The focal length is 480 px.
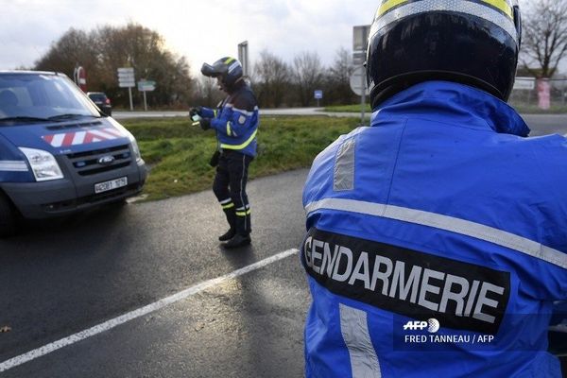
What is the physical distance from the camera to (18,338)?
344 centimetres

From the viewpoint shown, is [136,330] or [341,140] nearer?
[341,140]

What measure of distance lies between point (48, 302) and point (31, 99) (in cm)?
348

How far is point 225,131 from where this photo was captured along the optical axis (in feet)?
16.3

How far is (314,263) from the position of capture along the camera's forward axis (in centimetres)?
134

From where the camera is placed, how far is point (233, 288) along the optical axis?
13.8 feet

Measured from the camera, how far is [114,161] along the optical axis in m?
6.16

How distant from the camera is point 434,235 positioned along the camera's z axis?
107 centimetres

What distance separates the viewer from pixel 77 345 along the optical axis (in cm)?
331

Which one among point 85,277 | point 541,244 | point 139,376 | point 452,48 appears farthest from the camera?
point 85,277

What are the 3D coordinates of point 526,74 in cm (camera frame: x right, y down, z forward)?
(1994, -941, 3909)

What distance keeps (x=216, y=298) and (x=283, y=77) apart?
6112cm

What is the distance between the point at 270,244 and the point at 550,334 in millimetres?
4162

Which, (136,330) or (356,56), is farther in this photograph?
(356,56)

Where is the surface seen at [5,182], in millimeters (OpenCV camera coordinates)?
(-3176, -70, 5445)

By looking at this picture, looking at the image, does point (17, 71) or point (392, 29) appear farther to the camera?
point (17, 71)

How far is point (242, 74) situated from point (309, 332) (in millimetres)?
4119

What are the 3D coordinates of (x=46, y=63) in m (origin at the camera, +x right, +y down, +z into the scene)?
(-31.84, -16.84, 64.19)

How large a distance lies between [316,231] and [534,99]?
94.5ft

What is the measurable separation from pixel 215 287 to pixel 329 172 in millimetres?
3119

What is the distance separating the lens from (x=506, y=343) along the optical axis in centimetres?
108

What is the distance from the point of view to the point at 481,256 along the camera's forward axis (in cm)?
104

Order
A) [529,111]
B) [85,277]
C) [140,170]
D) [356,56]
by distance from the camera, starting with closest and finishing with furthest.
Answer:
1. [85,277]
2. [140,170]
3. [356,56]
4. [529,111]
